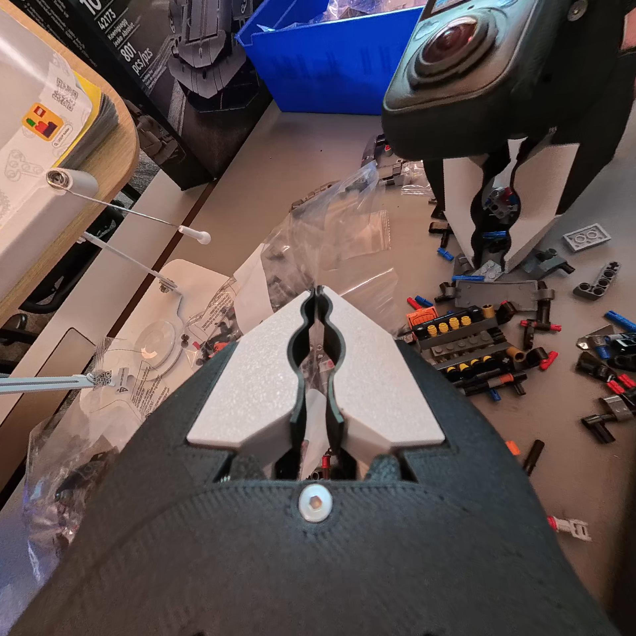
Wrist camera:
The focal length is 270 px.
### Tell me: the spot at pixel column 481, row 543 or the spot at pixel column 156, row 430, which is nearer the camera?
The spot at pixel column 481, row 543.

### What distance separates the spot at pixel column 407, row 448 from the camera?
6.3 centimetres.

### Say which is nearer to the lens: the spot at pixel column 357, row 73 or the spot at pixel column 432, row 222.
The spot at pixel column 432, row 222.

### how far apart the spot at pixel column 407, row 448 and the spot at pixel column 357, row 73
40.4 centimetres.

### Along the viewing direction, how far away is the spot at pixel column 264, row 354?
8.9 centimetres.

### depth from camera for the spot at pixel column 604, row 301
19.3 centimetres.

